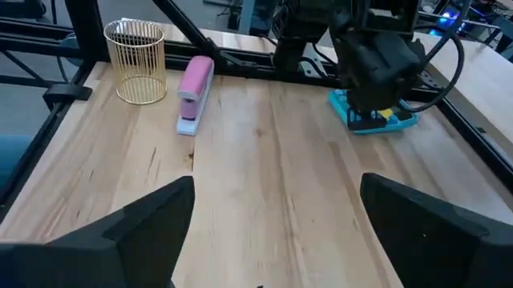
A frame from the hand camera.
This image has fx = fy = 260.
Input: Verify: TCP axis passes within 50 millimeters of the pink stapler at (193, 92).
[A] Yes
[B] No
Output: B
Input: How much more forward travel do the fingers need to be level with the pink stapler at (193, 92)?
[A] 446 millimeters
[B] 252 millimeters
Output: B
